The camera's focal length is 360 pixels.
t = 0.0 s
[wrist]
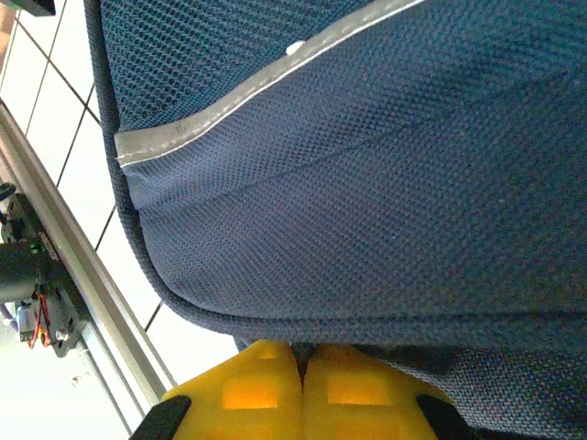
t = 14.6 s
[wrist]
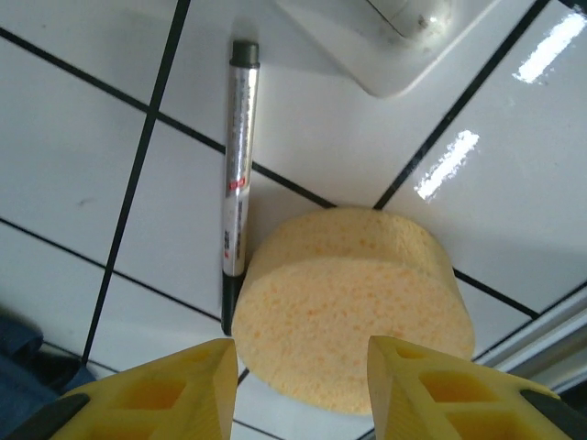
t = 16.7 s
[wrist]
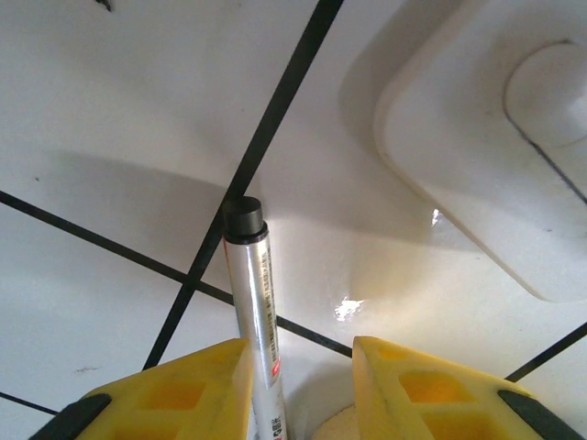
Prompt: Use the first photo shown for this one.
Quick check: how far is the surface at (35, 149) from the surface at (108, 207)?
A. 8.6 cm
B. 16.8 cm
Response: B.

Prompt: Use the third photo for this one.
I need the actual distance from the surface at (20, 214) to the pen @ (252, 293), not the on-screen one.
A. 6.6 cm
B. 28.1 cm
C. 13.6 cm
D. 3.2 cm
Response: A.

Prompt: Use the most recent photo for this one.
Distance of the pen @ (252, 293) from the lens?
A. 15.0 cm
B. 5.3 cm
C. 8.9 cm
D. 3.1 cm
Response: C.

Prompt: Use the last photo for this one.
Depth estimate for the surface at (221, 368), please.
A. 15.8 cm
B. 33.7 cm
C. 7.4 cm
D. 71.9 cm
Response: C.

